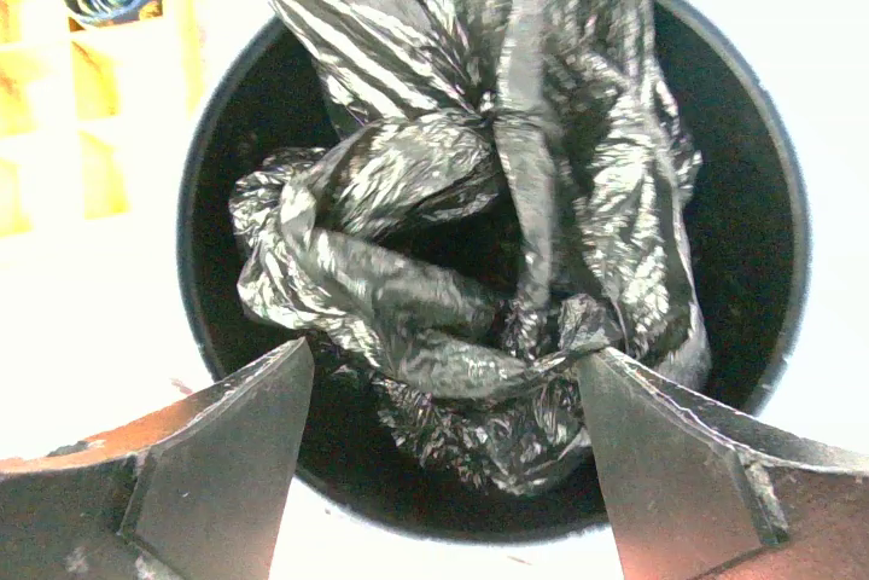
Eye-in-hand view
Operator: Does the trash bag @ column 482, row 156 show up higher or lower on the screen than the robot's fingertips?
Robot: higher
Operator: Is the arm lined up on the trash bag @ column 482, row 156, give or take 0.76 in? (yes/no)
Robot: no
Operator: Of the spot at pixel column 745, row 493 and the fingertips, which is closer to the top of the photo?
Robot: the fingertips
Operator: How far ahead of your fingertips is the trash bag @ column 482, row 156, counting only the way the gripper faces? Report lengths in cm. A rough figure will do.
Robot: around 5 cm
